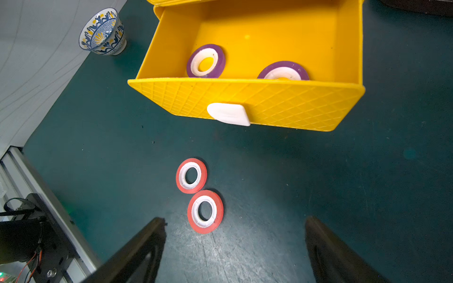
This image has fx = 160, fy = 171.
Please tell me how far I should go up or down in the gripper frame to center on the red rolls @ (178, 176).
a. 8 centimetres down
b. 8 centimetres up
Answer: a
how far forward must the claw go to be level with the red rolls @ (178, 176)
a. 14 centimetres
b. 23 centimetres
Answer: a
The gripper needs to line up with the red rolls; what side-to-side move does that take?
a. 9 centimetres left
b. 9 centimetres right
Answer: a
